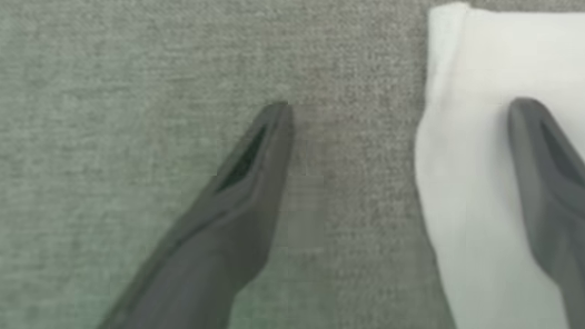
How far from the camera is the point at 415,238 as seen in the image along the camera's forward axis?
93 millimetres

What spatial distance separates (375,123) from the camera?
99 millimetres

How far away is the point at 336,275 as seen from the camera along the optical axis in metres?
0.09

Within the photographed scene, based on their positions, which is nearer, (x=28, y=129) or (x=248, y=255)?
(x=248, y=255)

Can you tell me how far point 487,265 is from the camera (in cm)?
8.9

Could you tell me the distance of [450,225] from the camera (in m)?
0.09

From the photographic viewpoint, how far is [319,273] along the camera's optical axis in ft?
0.31

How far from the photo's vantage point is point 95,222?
0.10 metres

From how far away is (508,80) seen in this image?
97 millimetres

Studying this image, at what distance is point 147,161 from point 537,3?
0.08 m

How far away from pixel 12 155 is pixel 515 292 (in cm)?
9.1

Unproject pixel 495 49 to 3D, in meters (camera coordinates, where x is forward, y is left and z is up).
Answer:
(0.099, -0.039, 0.022)

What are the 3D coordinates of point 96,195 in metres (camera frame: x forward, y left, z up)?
(0.102, 0.033, -0.005)

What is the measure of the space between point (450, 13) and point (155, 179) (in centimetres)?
6.4

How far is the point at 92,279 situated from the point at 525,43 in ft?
0.29

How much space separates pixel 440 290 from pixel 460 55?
0.04 metres

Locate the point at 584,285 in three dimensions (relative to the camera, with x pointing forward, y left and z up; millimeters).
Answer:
(65, -37, -16)

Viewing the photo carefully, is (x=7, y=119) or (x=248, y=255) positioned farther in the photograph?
(x=7, y=119)

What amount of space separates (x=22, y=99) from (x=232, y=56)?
3.9 centimetres

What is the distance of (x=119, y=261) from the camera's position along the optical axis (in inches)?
3.87
